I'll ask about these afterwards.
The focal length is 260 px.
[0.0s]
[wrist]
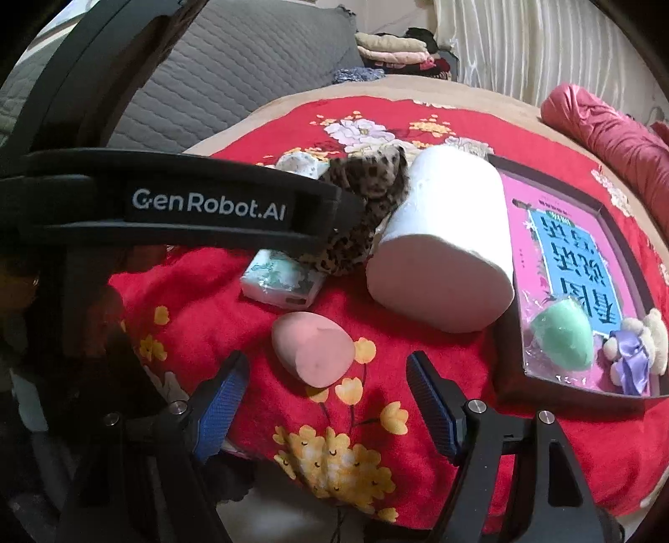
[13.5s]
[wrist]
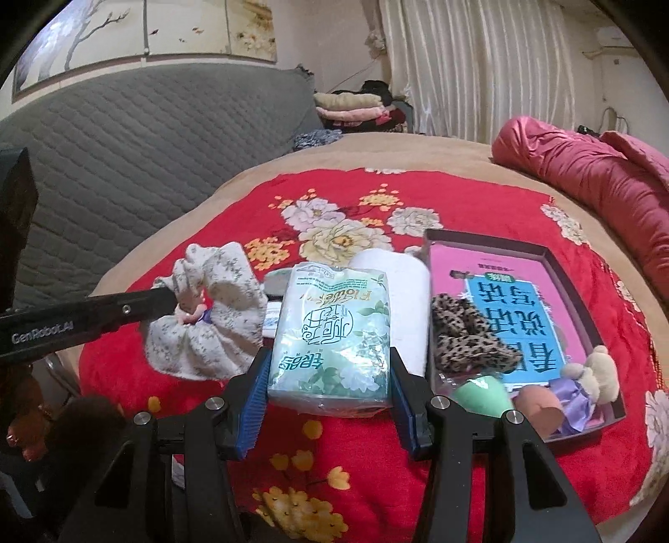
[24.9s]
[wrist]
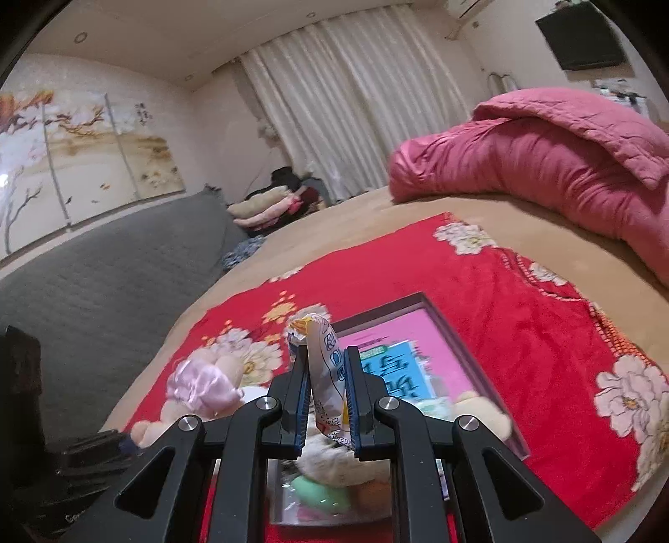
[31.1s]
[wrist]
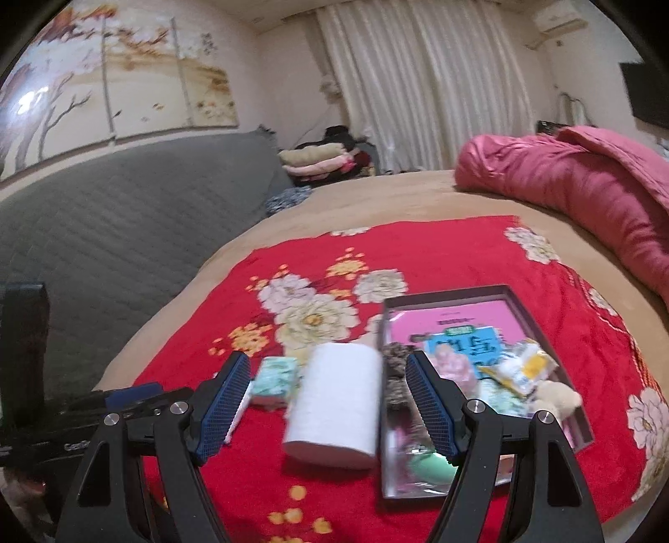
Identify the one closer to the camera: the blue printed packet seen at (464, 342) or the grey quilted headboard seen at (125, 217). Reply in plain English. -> Going with the blue printed packet.
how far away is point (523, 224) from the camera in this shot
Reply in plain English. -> The camera is 60.8 cm from point (523, 224).
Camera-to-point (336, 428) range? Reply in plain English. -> Approximately 20.6 cm.
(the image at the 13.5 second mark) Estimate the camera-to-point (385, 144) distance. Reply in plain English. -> It's about 118.2 cm away.
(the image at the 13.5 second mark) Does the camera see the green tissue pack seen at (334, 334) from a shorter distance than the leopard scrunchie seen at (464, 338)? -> yes
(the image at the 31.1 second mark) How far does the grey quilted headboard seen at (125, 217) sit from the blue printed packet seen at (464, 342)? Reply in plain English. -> Close to 98.3 cm.
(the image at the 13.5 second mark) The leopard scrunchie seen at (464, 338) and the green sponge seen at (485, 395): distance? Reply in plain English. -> About 5.8 cm, straight-line.
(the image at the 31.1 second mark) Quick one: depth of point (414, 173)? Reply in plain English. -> It's about 158.0 cm away.
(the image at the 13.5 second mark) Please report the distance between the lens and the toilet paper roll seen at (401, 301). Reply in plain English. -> The toilet paper roll seen at (401, 301) sits about 20.3 cm away.
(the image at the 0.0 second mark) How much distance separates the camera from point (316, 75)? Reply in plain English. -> 96.7 cm from the camera.
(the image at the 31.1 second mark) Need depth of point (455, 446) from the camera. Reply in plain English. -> Approximately 6.2 cm.
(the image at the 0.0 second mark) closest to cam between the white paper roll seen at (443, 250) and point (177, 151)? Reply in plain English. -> The closer one is the white paper roll seen at (443, 250).
